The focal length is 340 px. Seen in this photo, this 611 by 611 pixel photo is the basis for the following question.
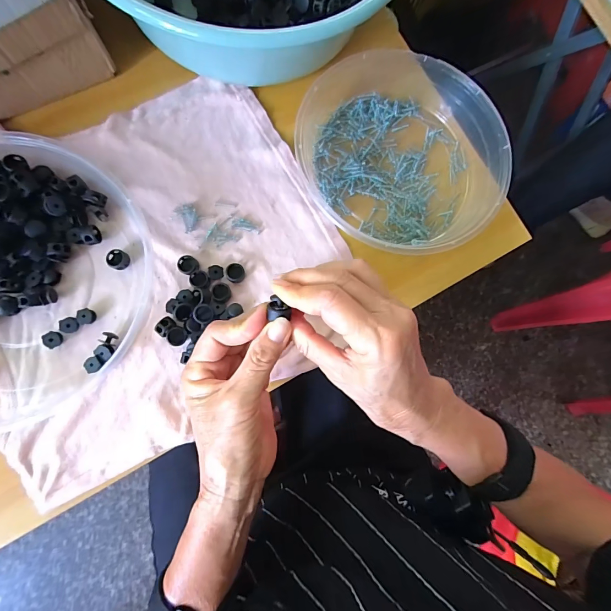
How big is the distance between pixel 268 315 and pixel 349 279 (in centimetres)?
6.0

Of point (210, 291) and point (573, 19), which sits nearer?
point (210, 291)

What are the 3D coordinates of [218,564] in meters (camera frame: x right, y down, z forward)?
(-0.059, 0.177, 0.230)

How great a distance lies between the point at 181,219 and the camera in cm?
31.7

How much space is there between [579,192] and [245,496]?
2.715 feet

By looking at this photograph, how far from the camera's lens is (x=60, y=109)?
1.107ft

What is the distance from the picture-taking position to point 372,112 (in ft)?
1.15

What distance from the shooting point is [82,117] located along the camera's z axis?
35.1 cm

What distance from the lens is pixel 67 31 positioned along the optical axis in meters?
0.27

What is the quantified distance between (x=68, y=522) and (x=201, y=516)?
0.73 metres

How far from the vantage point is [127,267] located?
0.30 m

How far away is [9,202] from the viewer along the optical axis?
278 mm

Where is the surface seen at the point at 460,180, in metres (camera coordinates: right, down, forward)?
(0.164, -0.132, 0.355)

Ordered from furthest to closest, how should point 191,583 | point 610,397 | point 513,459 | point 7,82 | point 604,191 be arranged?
1. point 610,397
2. point 604,191
3. point 7,82
4. point 513,459
5. point 191,583

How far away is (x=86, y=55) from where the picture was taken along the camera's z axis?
30.4cm

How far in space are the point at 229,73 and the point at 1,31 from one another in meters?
0.17

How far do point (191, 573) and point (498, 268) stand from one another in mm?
1012

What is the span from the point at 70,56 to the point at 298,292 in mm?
304

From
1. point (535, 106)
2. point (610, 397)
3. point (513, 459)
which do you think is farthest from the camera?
point (610, 397)

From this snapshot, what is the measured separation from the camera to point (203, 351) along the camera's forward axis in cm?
23.1

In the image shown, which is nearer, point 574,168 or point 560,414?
point 574,168

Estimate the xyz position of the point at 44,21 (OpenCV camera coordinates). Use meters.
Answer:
(-0.202, -0.219, 0.260)

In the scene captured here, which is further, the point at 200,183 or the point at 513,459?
the point at 200,183
